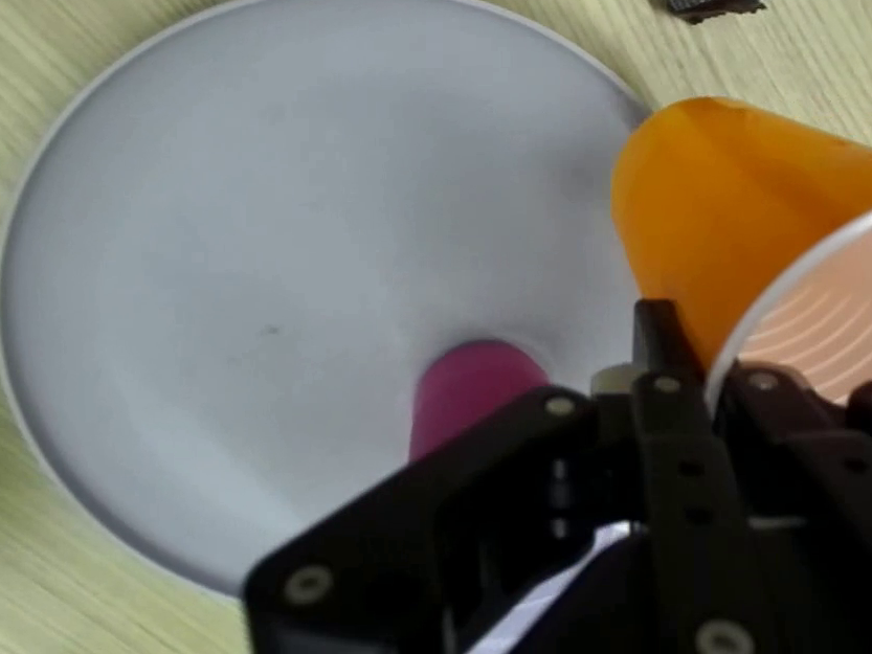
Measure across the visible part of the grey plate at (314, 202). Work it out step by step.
Real span ≈ 24.3 cm
Opposite edges: (18, 418), (607, 71)
Span in the image = √((607 − 18)² + (418 − 71)²) = 684 px
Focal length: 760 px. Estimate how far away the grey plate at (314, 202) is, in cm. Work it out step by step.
Depth = focal length × real span ÷ span in the image = 760 × 24.3 ÷ 684 = 27.0 cm
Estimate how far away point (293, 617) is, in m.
0.079
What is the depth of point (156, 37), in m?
0.236
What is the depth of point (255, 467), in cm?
31.3
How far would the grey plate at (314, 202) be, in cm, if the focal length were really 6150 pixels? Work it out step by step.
Depth = focal length × real span ÷ span in the image = 6150 × 24.3 ÷ 684 = 218.5 cm
